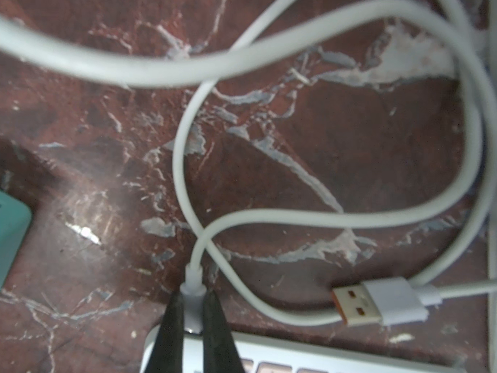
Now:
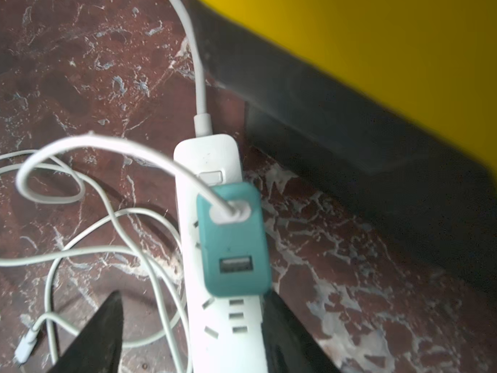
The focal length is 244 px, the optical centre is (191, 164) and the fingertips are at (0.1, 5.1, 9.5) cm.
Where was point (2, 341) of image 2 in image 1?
[120, 270]
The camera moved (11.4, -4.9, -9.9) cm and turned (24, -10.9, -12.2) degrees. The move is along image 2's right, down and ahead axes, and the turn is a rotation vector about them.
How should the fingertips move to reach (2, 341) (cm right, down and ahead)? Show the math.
Match in image 1: (120, 270)
Lens distortion: small
Without the rotation = (120, 270) rotated by (-24, 10.9, 12.2) degrees = (116, 397)
Disparity in x = 116 - 2 = 114 px
Pixels from centre = 116 - 191 = -75 px
Depth = (focal length · move right - pixels from centre · move ahead) / disparity = (244 · 11.4 - (-75) · (-9.9)) / 114 = (2781.6 - 742.5) / 114 = 2039.1 / 114 = 17.9 cm
Right of the camera ≈ -13.9 cm
Down from the camera ≈ 12.1 cm
Offset = (right, down, depth) - fingertips = (-13.9, 12.1, 17.9) - (0.1, 5.1, 9.5) = (-14.0, 7.0, 8.4) cm
Between the fingers? no
